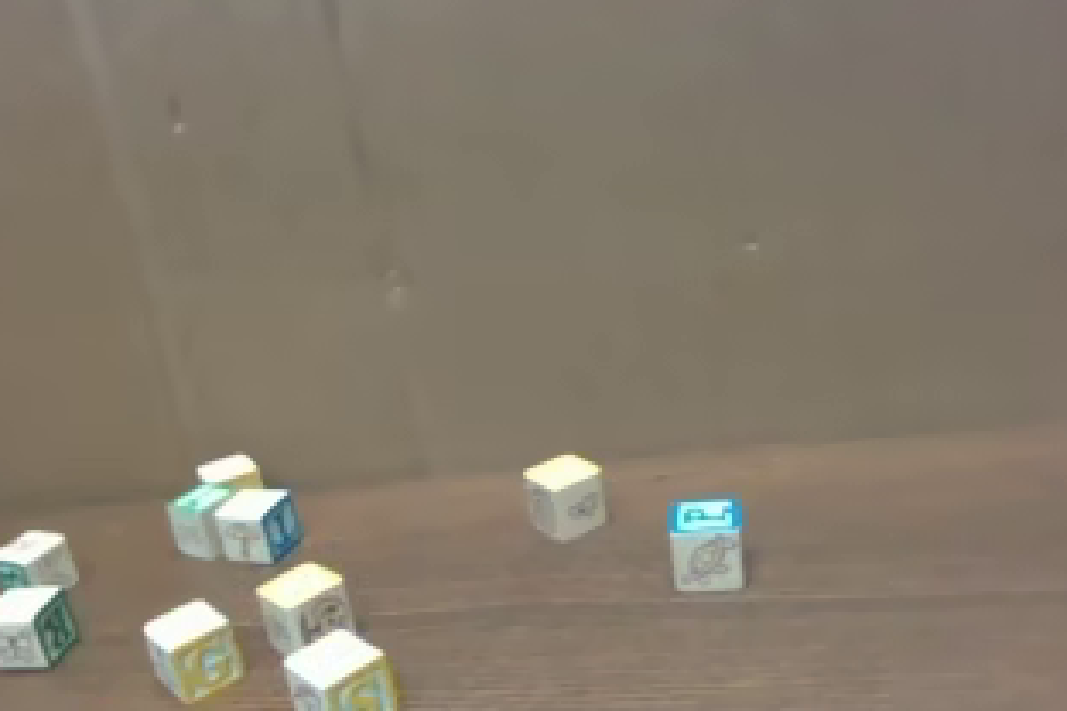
<question>Which half of the photo should I crop off to remove the blue-faced cube located at (702, 521), left or right?
(A) left (B) right</question>
<answer>(B) right</answer>
<question>The cream cube located at (193, 634) is not as close as the blue-faced cube located at (702, 521) to which side edge of the photo, right or left?
(A) right (B) left</question>
<answer>(A) right</answer>
